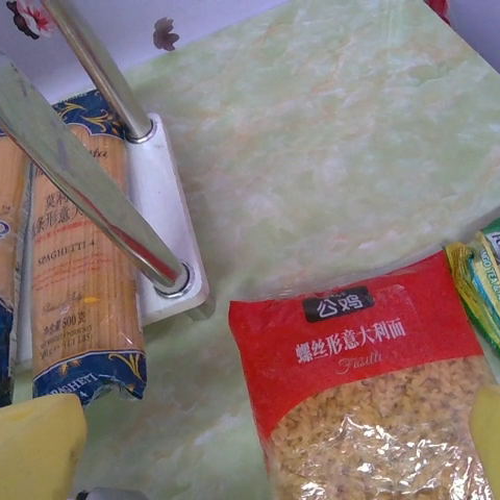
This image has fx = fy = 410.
<question>Report the vector from the camera to the red pack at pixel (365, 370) as three numbers in mm, with axes x right, y forward, z up.</question>
<answer>(62, 264, -78)</answer>
<question>From the gripper camera's point of view, where exactly is the spaghetti packet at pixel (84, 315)? Please answer with x, y, z in mm using the axes x right, y forward, z up.</question>
<answer>(-119, 259, -41)</answer>
